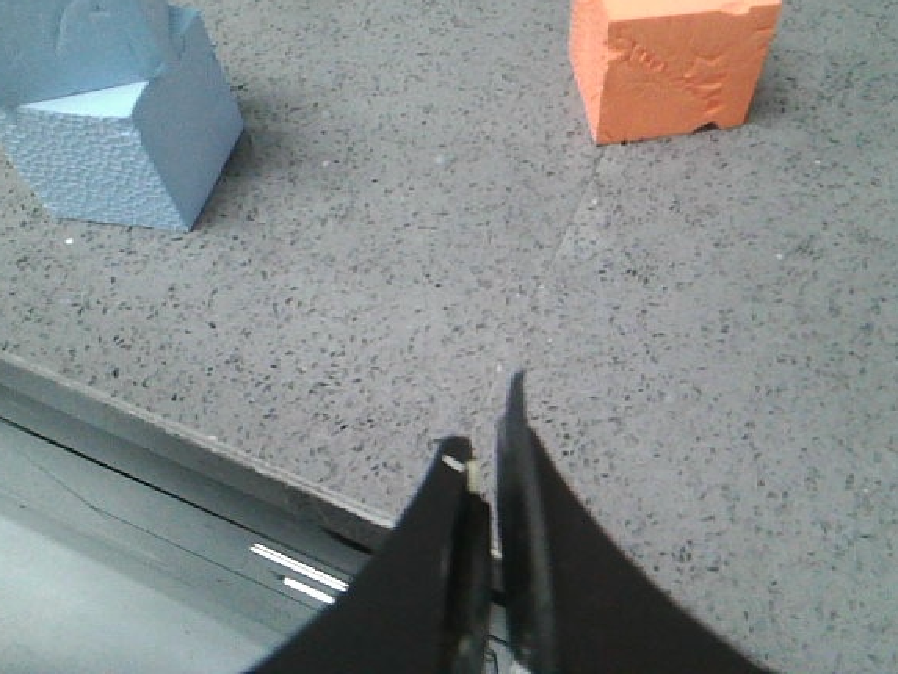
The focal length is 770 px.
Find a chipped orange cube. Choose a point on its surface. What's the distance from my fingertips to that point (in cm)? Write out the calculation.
Where the fingertips would meet: at (495, 491), depth: about 11.7 cm
Chipped orange cube: at (674, 0), depth: about 27.7 cm
Forward = object depth - fingertip depth = 27.7 - 11.7 = 16.0 cm
Right of the fingertips: about 6.8 cm
Down from the fingertips: about -13.1 cm
Distance = sqrt(forward^2 + right^2 + down^2) = sqrt(16.0^2 + 6.8^2 + (-13.1)^2) = 21.8 cm
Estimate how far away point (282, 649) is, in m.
0.065
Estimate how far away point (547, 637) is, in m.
0.065
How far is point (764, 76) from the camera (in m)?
0.340
